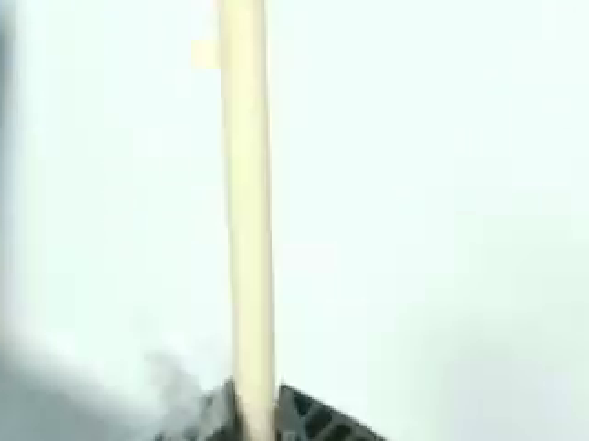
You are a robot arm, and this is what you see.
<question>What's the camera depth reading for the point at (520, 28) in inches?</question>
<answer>12.0 inches, roughly.</answer>
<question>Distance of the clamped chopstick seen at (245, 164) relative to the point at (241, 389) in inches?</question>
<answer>It comes to 1.4 inches.</answer>
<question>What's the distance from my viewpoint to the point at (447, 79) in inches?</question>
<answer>Approximately 12.7 inches.</answer>
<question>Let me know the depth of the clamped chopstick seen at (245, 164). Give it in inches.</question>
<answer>It's 4.7 inches away.</answer>
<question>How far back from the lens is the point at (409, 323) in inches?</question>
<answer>Looks like 14.9 inches.</answer>
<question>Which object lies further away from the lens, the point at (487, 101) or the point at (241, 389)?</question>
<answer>The point at (487, 101) is further away.</answer>
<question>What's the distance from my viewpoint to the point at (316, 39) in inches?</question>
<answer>Depth: 13.1 inches.</answer>
